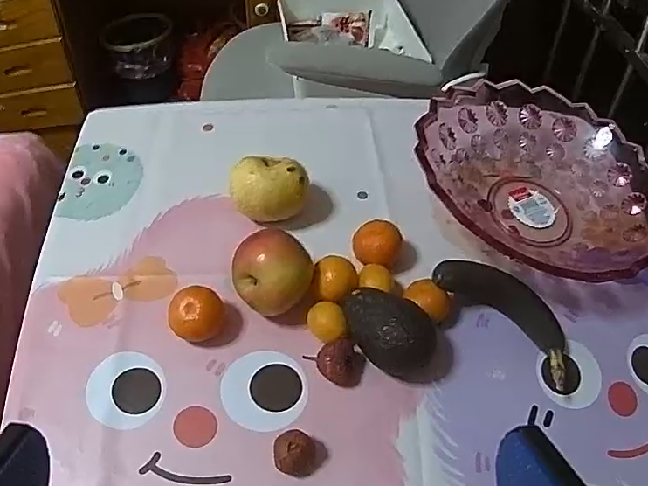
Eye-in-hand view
<question>Which horizontal direction does the dark avocado take toward the yellow pear in this image, right or left?
a. left
b. right</question>
<answer>a.</answer>
<question>The dark avocado is the destination. Which way should the blackened banana be pushed: left or right?
a. left
b. right</question>
<answer>a.</answer>
<question>Is the red apple less than 140 millimetres wide from edge to edge?
a. No
b. Yes</question>
<answer>b.</answer>
